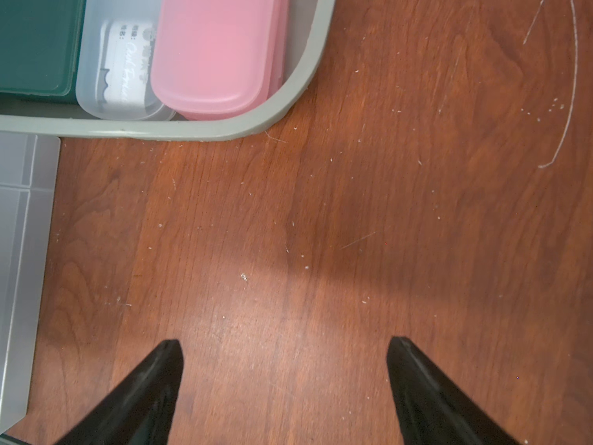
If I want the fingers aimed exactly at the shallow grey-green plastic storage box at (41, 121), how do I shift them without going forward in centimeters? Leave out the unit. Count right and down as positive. [-13.8, -6.2]
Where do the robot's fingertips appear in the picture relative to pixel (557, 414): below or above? above
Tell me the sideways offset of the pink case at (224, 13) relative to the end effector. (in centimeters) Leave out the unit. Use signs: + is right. -3.9
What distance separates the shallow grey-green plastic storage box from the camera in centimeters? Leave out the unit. 14.6
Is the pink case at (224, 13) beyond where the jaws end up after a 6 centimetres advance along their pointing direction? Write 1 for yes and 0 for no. 1
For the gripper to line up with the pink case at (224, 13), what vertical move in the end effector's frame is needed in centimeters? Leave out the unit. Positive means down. -11.3
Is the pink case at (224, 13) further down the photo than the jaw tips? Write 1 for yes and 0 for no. 0
